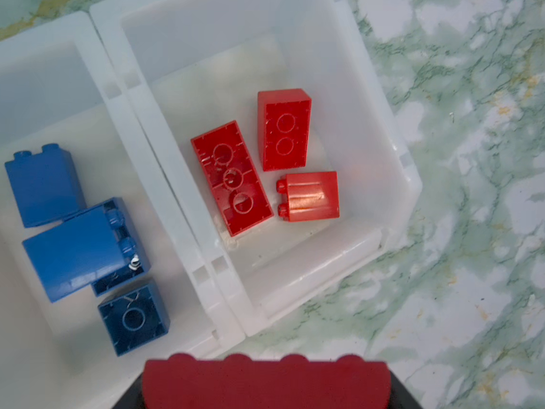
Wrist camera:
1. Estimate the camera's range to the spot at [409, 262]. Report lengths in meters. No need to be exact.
0.26 m.
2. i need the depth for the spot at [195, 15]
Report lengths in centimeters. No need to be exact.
16 cm.
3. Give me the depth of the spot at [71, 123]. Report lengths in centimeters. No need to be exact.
20 cm.
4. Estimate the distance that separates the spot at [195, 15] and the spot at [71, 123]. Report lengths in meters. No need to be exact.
0.11 m.
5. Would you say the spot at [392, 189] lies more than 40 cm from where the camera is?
No.
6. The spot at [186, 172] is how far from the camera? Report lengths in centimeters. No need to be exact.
15 cm.
